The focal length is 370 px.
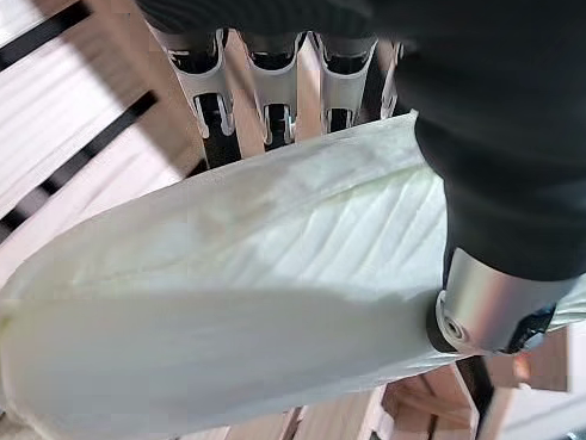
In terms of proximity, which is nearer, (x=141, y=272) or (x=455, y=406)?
(x=141, y=272)

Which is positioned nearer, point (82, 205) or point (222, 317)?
point (222, 317)

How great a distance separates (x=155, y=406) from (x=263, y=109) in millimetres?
120

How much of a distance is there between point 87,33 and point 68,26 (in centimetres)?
1.5

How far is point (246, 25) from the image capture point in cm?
8.0

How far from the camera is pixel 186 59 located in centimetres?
12.6

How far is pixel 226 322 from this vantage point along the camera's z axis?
0.412ft

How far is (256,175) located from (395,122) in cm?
5.1

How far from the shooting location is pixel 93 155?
14.01 inches

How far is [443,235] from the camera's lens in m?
0.117

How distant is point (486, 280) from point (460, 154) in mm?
35

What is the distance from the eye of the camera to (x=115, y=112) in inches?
14.56

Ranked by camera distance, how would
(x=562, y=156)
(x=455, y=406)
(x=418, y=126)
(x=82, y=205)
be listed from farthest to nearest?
(x=455, y=406), (x=82, y=205), (x=418, y=126), (x=562, y=156)

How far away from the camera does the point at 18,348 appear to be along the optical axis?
5.01 inches

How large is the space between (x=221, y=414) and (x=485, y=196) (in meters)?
0.115

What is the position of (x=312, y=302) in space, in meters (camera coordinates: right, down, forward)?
(0.006, 0.027, 0.122)

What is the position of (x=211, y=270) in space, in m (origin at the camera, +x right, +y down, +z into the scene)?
(-0.027, 0.017, 0.126)

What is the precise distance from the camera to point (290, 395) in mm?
126

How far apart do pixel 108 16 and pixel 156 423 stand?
0.355 m

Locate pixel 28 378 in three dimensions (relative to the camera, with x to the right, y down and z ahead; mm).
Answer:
(-86, 52, 126)

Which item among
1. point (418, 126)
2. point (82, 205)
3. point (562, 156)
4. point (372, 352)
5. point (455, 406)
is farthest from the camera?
point (455, 406)

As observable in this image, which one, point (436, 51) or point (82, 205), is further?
point (82, 205)

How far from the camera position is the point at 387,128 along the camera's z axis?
125 mm
